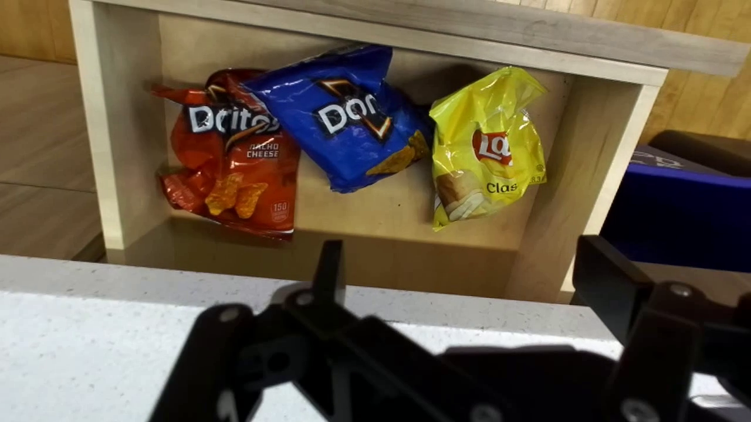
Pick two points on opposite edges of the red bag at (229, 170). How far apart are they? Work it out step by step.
Real size: about 13.3 cm
Edge pixels: (224, 69), (232, 227)
Size in the image = sqrt((232 - 224)^2 + (227 - 69)^2) = 158 px
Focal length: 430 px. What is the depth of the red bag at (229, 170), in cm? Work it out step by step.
Distance from the camera = focal length * real size / size in the image = 430 * 13.3 / 158 = 36.2 cm
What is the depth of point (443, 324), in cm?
28.6
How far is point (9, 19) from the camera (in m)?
0.93
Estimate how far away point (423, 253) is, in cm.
43.8
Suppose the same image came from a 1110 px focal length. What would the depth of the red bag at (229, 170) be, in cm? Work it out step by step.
Distance from the camera = focal length * real size / size in the image = 1110 * 13.3 / 158 = 93.4 cm
